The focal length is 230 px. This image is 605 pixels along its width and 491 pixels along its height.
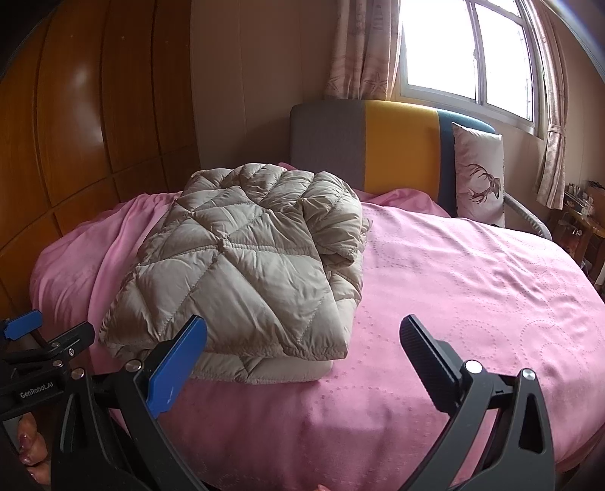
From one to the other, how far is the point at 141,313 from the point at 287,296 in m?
0.135

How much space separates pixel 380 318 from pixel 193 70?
1799mm

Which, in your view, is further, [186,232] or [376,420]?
[186,232]

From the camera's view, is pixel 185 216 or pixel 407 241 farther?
pixel 407 241

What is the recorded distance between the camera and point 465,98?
936 mm

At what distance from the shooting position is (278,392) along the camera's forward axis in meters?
0.203

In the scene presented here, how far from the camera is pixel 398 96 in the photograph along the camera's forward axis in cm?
106.0

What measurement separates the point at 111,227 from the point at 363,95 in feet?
4.347

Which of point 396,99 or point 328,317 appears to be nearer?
point 328,317

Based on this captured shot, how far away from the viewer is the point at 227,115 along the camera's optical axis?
125.5cm

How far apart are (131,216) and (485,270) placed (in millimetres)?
889

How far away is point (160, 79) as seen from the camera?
3.388ft

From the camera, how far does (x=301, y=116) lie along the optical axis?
99.6 centimetres

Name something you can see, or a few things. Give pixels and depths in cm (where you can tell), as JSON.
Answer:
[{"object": "deer-print pillow", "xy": [478, 181], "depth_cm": 78.9}, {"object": "small wooden table", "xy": [584, 230]}, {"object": "bed", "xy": [473, 295], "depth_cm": 26.6}]

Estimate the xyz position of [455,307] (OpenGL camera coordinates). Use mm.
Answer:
(204, -73, -255)

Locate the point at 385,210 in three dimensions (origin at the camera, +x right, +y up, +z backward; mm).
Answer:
(184, 92, -487)

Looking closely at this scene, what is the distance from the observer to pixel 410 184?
0.974 meters

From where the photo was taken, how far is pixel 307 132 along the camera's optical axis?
39.69 inches
